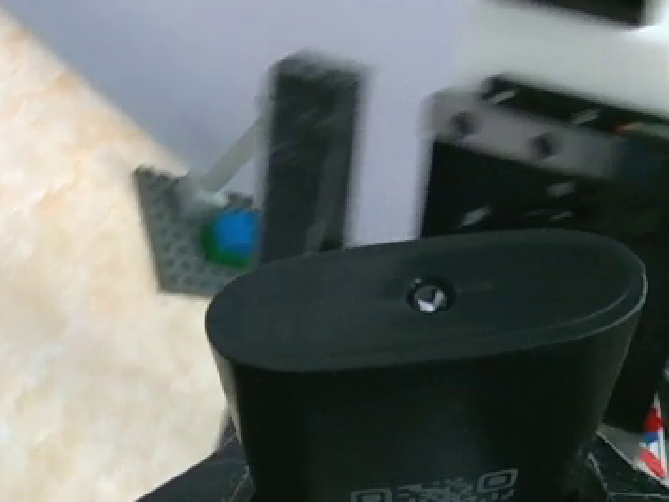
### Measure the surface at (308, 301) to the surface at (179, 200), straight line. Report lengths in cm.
Roughly 68.7 centimetres in a straight line.

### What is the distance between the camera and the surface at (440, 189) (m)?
Roughly 0.207 metres from the viewpoint.

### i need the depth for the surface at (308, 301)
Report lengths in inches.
3.3 inches from the camera.

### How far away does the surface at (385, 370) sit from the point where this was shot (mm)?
I'd say 78 millimetres.

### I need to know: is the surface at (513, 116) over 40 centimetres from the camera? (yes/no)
no

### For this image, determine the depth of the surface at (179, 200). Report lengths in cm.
Roughly 75.6 centimetres from the viewpoint.

